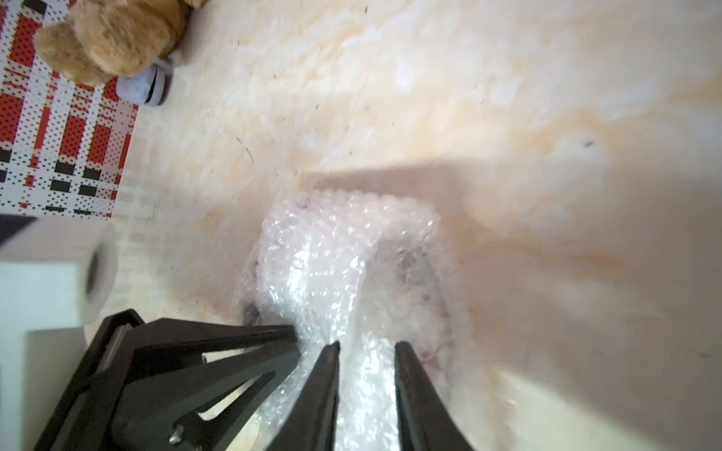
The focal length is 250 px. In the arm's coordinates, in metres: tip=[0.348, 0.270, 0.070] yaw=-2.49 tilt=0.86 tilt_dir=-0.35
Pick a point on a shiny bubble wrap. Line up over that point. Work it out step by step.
Shiny bubble wrap: at (352, 267)
Spot straight below the gripper: (391, 353)
Offset right in the image ≈ -0.014 m
Offset up in the image ≈ 0.036 m
Image right, in the arm's axes = (cos(yaw), sin(yaw)) = (cos(-2.49), sin(-2.49)) = (-0.795, -0.606)
Image up, in the arm's axes = (-sin(yaw), cos(yaw)) = (0.606, -0.795)
Move = offset right × image right + offset up × image up = -0.014 × (-0.795, -0.606) + 0.036 × (0.606, -0.795) = (0.033, -0.020) m
Target = tip + move = (0.348, 0.270) + (0.033, -0.020) = (0.381, 0.250) m
Distance to move = √(0.033² + (-0.020)²) = 0.039 m
Lined up before moving (within 0.02 m)? 0.039 ≥ 0.02, so no
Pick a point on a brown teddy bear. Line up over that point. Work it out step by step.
Brown teddy bear: at (111, 38)
Spot straight below the gripper: (391, 353)
Offset right in the image ≈ -0.308 m
Offset up in the image ≈ 0.277 m
Image right, in the arm's axes = (cos(yaw), sin(yaw)) = (cos(-2.49), sin(-2.49)) = (-0.795, -0.606)
Image up, in the arm's axes = (-sin(yaw), cos(yaw)) = (0.606, -0.795)
Move = offset right × image right + offset up × image up = -0.308 × (-0.795, -0.606) + 0.277 × (0.606, -0.795) = (0.413, -0.034) m
Target = tip + move = (0.348, 0.270) + (0.413, -0.034) = (0.761, 0.236) m
Distance to move = √(0.413² + (-0.034)²) = 0.414 m
Lined up before moving (within 0.02 m)? 0.414 ≥ 0.02, so no
